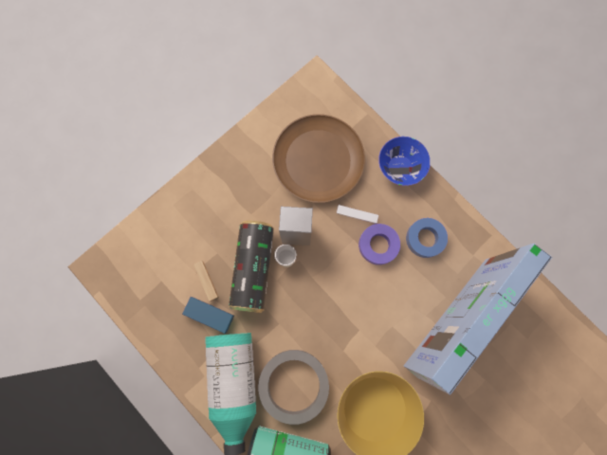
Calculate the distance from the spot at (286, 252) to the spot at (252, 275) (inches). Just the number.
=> 3.2
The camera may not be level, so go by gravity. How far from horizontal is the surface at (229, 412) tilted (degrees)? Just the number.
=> 1
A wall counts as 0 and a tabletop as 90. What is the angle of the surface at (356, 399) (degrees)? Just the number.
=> 90
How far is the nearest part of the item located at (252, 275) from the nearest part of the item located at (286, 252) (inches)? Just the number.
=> 0.3
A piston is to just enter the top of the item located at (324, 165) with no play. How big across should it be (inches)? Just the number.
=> 5.8
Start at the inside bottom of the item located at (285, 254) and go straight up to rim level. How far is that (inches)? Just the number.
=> 1.4
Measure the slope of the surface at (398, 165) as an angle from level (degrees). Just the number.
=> 0
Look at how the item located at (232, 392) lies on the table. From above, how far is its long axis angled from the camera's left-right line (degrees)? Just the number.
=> 85
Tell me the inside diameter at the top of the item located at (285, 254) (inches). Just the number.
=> 1.2
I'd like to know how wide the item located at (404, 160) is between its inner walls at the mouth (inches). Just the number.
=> 3.1
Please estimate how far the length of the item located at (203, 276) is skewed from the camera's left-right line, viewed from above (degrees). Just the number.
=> 65
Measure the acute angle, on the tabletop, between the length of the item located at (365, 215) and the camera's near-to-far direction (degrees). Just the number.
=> 76
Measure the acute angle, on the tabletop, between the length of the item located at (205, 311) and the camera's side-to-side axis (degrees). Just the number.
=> 23
